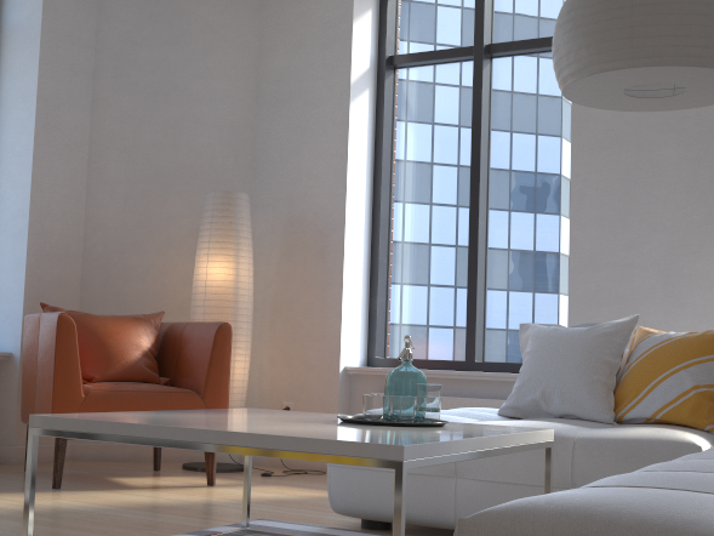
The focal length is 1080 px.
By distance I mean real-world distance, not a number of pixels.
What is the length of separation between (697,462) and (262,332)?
13.7ft

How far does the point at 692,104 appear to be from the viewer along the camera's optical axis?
342cm

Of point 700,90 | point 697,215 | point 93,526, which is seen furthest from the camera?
point 697,215

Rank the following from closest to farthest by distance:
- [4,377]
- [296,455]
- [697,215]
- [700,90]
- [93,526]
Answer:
[296,455], [700,90], [93,526], [697,215], [4,377]

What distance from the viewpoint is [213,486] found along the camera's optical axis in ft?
16.9

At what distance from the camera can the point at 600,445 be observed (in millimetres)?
3606

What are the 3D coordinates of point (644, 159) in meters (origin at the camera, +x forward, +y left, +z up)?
(5.47, -1.43, 0.54)

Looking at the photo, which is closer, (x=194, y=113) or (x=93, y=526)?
(x=93, y=526)

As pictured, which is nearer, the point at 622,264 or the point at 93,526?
the point at 93,526

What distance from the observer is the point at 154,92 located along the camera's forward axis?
251 inches

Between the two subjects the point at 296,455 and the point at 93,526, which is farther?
the point at 93,526

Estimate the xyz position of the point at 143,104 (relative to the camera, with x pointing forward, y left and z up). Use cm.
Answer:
(634, 127, 97)

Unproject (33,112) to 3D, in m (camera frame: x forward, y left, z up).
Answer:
(5.84, 1.79, 0.86)

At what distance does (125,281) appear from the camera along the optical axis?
6232mm

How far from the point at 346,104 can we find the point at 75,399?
2458 millimetres

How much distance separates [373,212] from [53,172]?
1896 millimetres

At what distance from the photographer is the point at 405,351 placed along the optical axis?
10.7ft

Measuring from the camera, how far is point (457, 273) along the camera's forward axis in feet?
20.9

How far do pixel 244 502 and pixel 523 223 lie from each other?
3012 millimetres

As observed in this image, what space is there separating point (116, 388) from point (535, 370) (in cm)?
191

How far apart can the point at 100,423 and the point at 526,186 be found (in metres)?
3.97

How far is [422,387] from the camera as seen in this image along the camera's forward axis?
3149 mm

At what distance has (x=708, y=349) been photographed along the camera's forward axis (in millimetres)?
4124
